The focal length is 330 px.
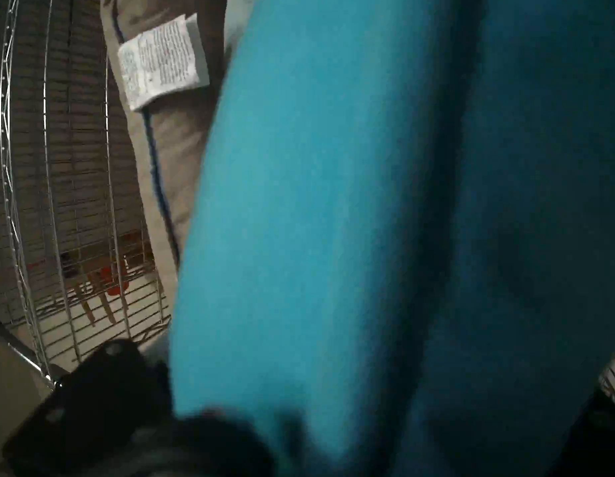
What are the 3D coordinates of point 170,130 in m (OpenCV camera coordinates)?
(-0.110, -0.085, 0.250)

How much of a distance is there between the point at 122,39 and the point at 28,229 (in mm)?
512

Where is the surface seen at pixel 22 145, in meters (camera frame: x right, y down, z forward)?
(-0.492, -0.149, 0.488)

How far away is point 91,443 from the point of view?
5.2 cm

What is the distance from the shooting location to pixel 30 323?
381mm

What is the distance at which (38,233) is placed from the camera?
575mm

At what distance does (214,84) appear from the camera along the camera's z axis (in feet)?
0.77

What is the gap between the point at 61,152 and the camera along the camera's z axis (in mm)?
545

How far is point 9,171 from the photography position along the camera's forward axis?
1.044 ft

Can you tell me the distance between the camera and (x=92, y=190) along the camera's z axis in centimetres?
64.6

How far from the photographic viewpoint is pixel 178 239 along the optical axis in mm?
290

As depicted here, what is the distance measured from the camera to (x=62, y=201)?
23.21 inches

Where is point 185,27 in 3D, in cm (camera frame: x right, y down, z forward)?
(-8.5, -14.3, 20.1)
